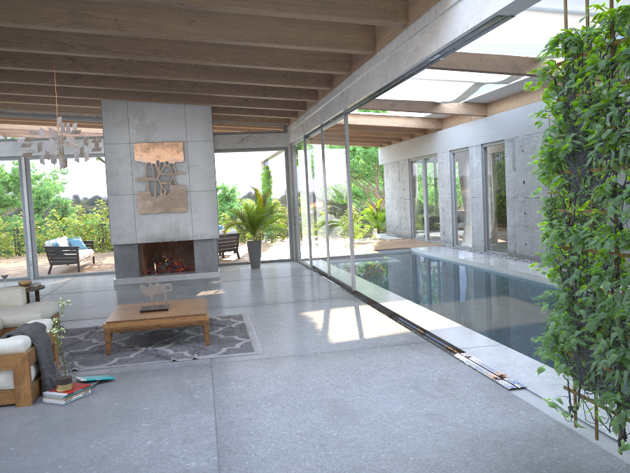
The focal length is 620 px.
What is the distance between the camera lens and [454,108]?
13.8m

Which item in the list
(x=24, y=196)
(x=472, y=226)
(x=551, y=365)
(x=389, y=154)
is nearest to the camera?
(x=551, y=365)

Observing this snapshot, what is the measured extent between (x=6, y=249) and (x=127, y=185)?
12.3 feet

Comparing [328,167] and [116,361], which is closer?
[116,361]

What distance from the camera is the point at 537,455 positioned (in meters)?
3.47

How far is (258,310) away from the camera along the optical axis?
8.41 meters

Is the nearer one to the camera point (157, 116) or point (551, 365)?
point (551, 365)

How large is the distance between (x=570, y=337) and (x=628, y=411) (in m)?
0.51

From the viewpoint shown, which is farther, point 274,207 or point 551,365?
point 274,207

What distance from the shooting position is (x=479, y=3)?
4.60 m

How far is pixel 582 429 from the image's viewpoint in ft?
12.6

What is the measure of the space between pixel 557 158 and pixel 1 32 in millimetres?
6798

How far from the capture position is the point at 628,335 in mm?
3058

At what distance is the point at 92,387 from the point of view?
524cm

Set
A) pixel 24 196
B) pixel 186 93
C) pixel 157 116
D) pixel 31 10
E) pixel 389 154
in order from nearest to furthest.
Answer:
pixel 31 10 < pixel 186 93 < pixel 157 116 < pixel 24 196 < pixel 389 154

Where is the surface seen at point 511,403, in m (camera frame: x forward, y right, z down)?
(4.32, 1.37, 1.17)

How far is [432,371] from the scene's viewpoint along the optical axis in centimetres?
520

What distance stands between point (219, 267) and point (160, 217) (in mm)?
2502

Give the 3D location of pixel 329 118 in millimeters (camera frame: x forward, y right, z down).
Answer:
(9999, 231, -1896)

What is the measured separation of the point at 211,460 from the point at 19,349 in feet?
6.89

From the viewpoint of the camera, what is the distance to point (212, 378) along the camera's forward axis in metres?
5.36

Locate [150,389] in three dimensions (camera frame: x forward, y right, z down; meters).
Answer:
(5.09, -1.34, 1.25)

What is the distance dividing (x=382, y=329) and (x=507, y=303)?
94.2 inches
